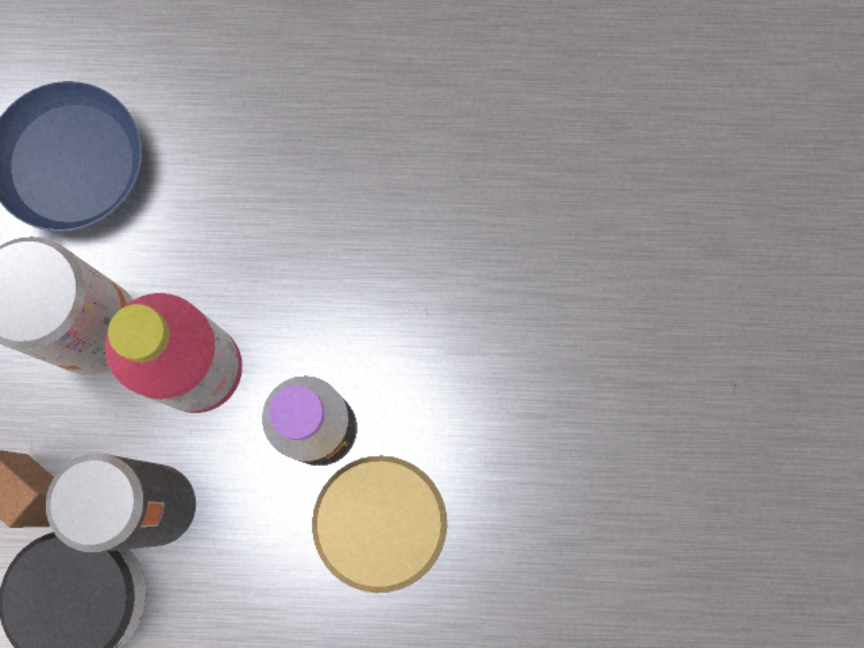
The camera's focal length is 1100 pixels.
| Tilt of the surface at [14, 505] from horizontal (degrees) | 1 |
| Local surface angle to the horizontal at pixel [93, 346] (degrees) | 90 |
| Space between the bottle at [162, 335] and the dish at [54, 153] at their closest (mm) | 87 |
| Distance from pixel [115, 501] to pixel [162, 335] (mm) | 93 |
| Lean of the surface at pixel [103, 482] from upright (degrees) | 90 |
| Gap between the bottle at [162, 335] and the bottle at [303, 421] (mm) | 37 |
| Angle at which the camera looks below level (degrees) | 80 |
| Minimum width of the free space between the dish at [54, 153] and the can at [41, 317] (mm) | 31 |
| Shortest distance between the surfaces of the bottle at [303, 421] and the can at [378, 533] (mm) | 7 |
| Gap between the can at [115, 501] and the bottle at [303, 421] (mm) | 66 |
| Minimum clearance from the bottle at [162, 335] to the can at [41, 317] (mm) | 13 |
